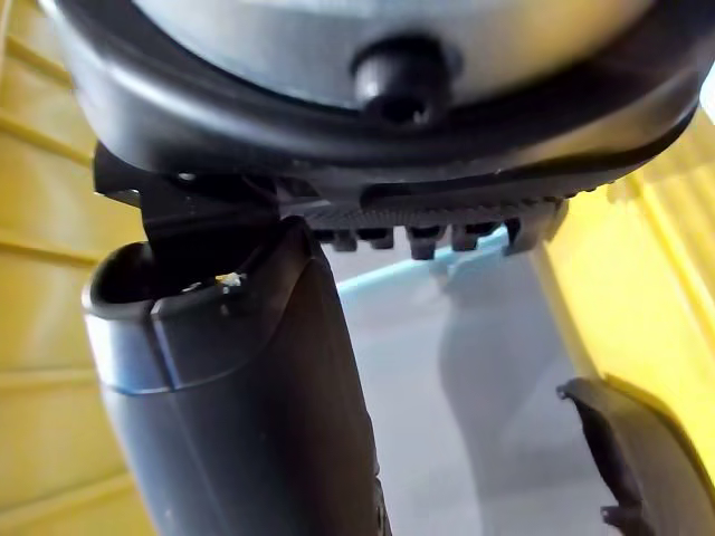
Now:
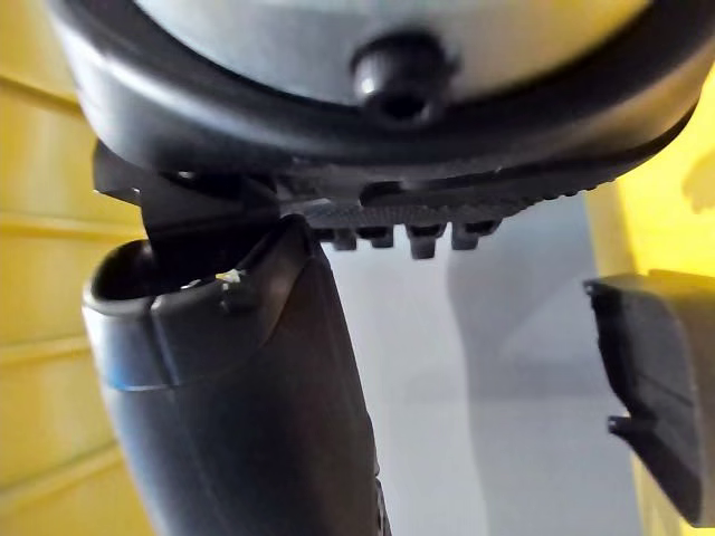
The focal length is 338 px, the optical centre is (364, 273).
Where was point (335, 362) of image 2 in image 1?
on the gripper
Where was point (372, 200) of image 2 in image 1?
on the gripper
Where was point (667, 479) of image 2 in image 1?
out of view
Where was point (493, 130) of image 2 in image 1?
on the gripper
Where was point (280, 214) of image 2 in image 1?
on the gripper
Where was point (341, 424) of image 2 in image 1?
on the gripper
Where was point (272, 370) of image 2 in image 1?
on the gripper
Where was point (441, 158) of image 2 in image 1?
on the gripper
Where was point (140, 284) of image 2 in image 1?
on the gripper
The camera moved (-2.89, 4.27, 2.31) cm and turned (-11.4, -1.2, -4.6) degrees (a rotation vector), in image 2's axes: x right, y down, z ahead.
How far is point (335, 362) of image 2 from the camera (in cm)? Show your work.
Same point in image 1: it moves with the camera, so can't triangulate
Estimated depth ≈ 7.8 cm
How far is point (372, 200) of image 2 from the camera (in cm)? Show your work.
Same point in image 1: it moves with the camera, so can't triangulate
Estimated depth ≈ 7.7 cm
